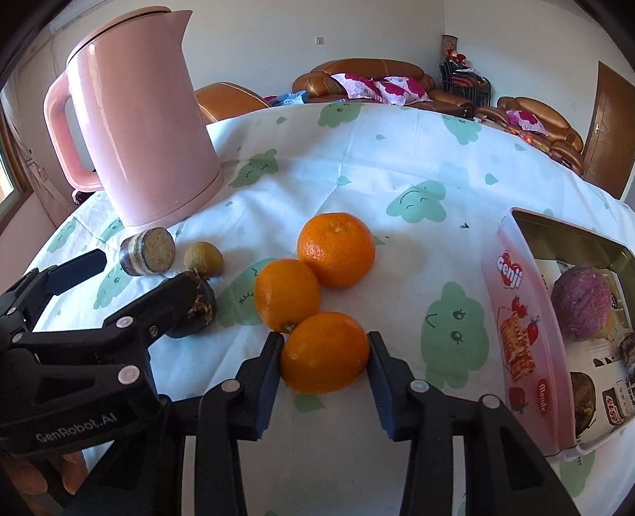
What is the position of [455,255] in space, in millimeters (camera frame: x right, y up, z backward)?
(99, 3, -159)

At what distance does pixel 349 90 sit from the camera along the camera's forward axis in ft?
6.04

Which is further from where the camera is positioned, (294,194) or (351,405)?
(294,194)

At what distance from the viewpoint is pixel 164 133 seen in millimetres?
175

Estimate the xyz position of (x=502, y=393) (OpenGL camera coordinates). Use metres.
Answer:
(0.100, -0.071, -0.091)

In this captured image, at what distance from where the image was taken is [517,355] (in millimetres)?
91

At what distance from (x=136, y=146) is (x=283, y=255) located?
0.17 metres

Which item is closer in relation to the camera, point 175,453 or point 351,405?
point 175,453

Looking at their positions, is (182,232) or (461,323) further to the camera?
(182,232)

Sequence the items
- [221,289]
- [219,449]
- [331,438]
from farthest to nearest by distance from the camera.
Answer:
[221,289] → [331,438] → [219,449]

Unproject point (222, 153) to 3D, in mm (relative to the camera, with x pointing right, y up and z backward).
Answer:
(-123, 137, -288)

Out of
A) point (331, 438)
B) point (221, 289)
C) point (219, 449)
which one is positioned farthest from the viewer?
point (221, 289)

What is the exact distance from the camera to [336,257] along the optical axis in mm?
132

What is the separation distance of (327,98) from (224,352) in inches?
88.19

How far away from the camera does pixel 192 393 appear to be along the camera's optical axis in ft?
0.35

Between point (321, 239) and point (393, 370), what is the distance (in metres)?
0.08

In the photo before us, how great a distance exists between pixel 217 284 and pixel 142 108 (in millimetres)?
174

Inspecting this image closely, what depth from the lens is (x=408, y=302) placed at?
0.14 m

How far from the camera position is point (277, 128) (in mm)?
262

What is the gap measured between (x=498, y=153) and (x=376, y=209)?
0.490 feet

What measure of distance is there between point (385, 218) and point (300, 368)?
5.53 inches

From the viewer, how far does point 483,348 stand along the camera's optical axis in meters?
0.11

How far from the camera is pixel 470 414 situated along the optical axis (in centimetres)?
5.7
